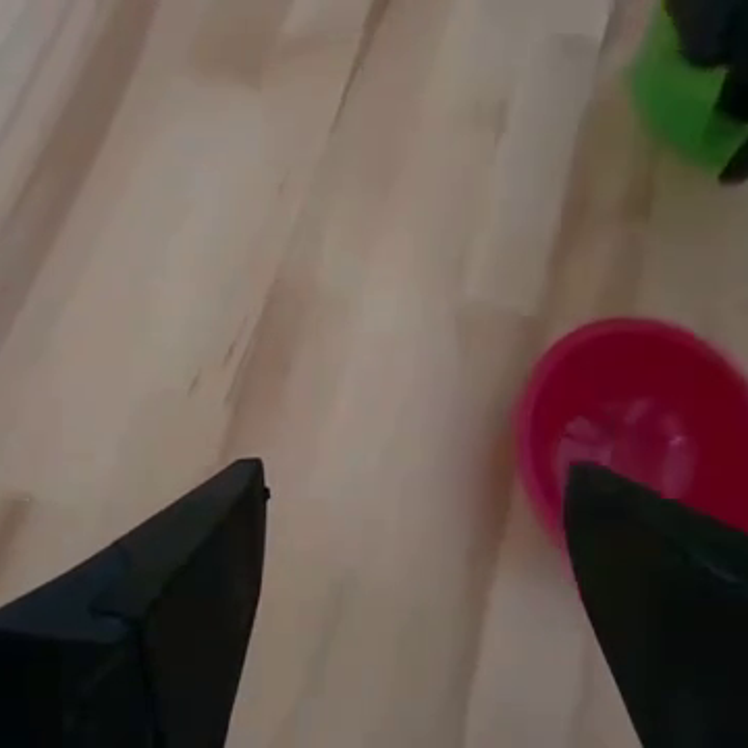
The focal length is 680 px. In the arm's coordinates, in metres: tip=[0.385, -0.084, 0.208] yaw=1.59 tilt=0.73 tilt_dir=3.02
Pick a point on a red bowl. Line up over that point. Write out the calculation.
Red bowl: at (651, 424)
Where the gripper would land: (332, 590)
Offset right in the image ≈ 0.152 m
Offset up in the image ≈ 0.077 m
Image right, in the arm's axes = (cos(yaw), sin(yaw)) = (cos(1.59), sin(1.59)) = (-0.019, 1.000)
Image up, in the arm's axes = (-sin(yaw), cos(yaw)) = (-1.000, -0.019)
Move = offset right × image right + offset up × image up = 0.152 × (-0.019, 1.000) + 0.077 × (-1.000, -0.019) = (-0.080, 0.151) m
Target = tip + move = (0.385, -0.084) + (-0.080, 0.151) = (0.305, 0.067) m
Distance to move = √((-0.080)² + 0.151²) = 0.171 m
Lined up to begin with (within 0.02 m)? 0.171 ≥ 0.02, so no
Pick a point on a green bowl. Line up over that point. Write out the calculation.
Green bowl: at (684, 94)
Where the gripper would land: (332, 590)
Offset right in the image ≈ 0.178 m
Offset up in the image ≈ 0.251 m
Image right, in the arm's axes = (cos(yaw), sin(yaw)) = (cos(1.59), sin(1.59)) = (-0.019, 1.000)
Image up, in the arm's axes = (-sin(yaw), cos(yaw)) = (-1.000, -0.019)
Move = offset right × image right + offset up × image up = 0.178 × (-0.019, 1.000) + 0.251 × (-1.000, -0.019) = (-0.254, 0.173) m
Target = tip + move = (0.385, -0.084) + (-0.254, 0.173) = (0.131, 0.089) m
Distance to move = √((-0.254)² + 0.173²) = 0.307 m
Lined up to begin with (within 0.02 m)? 0.307 ≥ 0.02, so no
